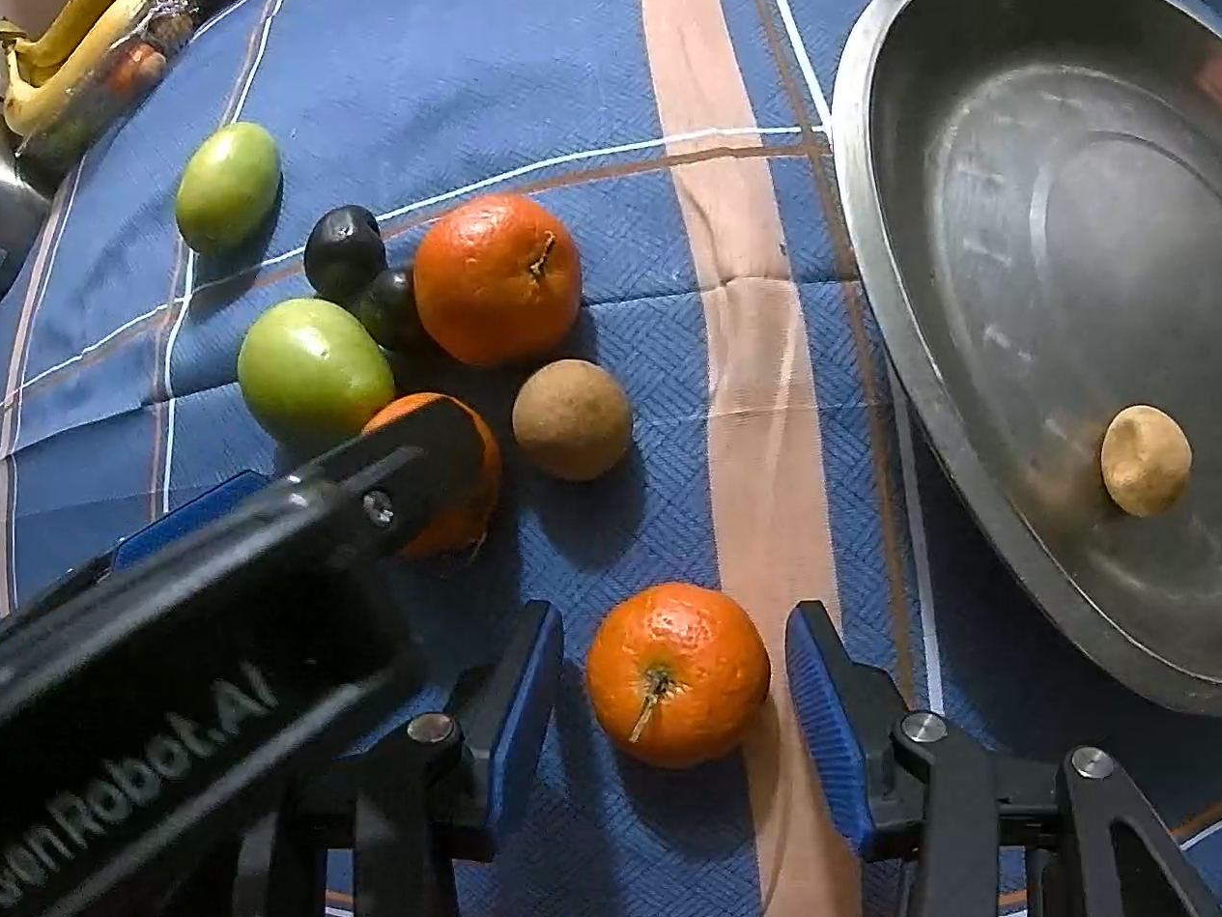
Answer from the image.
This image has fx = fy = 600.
When the wrist drifts left in the image from above the tan fruit located at x=1145, y=460, is it going toward or away from the lone tangerine located at x=676, y=673?
(A) away from
(B) toward
B
Turn the picture a full 360 degrees. Is the tan fruit located at x=1145, y=460 now to the left or right of the lone tangerine located at x=676, y=673?
(A) right
(B) left
A
Taking the top-left corner as the origin, which would have the maximum y pixel coordinate, the tan fruit located at x=1145, y=460 or the lone tangerine located at x=676, y=673?
(A) the lone tangerine
(B) the tan fruit
A
